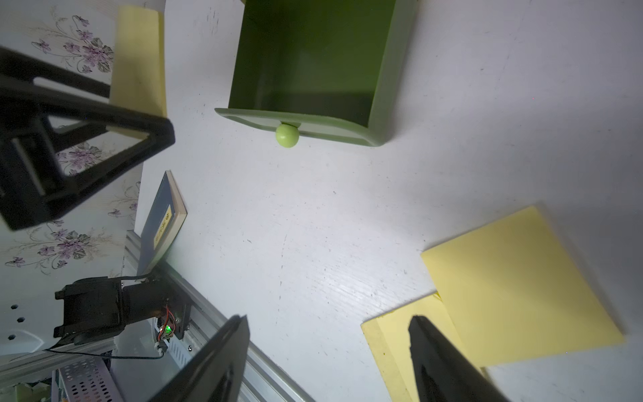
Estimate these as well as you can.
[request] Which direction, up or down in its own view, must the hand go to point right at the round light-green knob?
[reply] Up
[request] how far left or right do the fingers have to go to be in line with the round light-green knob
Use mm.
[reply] Left by 37 mm
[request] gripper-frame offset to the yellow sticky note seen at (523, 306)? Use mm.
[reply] Right by 127 mm, down by 33 mm, forward by 39 mm
